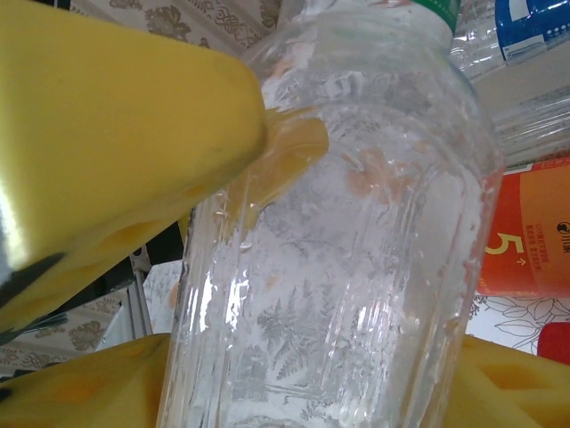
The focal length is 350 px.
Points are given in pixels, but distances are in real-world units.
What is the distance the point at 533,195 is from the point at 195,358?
0.136 m

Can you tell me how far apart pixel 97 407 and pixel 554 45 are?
0.757 ft

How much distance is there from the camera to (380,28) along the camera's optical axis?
61mm

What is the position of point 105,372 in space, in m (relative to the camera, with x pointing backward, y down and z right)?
(-0.068, 0.031, -0.036)

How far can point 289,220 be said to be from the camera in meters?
0.057

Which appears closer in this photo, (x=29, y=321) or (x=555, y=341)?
(x=29, y=321)

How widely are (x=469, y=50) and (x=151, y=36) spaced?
8.43 inches

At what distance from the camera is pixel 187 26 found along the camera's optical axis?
0.568m

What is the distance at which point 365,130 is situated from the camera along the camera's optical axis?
0.188 feet

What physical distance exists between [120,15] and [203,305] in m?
0.610

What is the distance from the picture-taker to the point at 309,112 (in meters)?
0.058

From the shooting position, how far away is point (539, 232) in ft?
0.416

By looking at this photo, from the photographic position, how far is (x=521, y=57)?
0.184 meters

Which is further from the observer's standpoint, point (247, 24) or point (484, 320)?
point (247, 24)

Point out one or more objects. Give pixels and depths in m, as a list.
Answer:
- ribbed bottle (356, 250): 0.056 m

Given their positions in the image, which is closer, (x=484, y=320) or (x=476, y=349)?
(x=476, y=349)

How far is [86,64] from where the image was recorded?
1.67 inches

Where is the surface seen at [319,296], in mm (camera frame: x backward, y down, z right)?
(-56, 13, 5)
